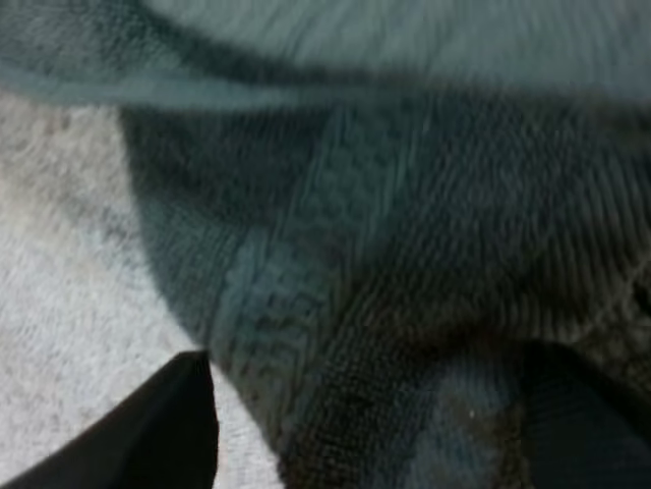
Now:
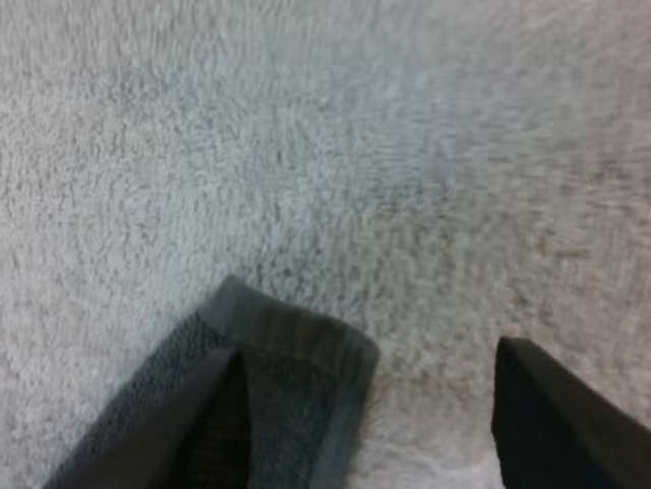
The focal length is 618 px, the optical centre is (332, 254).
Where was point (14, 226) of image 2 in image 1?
out of view
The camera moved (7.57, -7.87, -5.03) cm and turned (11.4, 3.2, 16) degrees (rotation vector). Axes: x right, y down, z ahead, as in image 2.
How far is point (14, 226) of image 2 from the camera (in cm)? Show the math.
Match in image 1: out of view, so can't triangulate
Estimated depth ~ 20.3 cm
